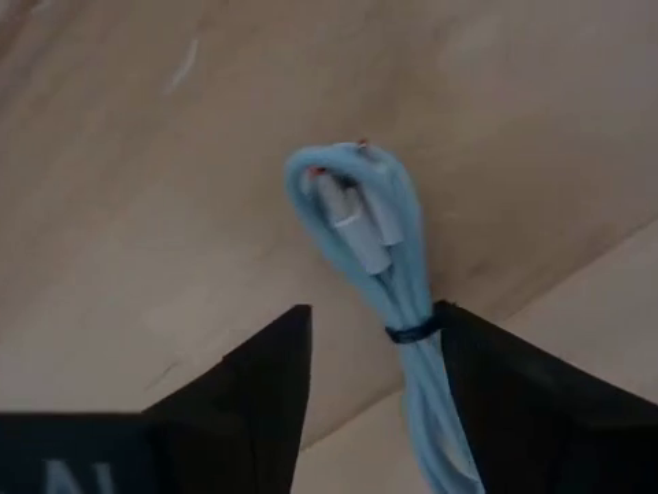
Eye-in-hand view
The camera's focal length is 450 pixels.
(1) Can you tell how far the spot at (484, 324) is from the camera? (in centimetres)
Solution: About 9.2 cm from the camera.
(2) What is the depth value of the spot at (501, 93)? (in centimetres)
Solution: Approximately 9.7 cm.
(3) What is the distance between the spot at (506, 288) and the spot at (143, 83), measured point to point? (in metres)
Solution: I'd say 0.103 m.
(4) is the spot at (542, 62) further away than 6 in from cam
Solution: no
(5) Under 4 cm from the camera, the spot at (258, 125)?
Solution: no
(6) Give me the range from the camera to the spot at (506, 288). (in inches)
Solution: Around 4.7 in.
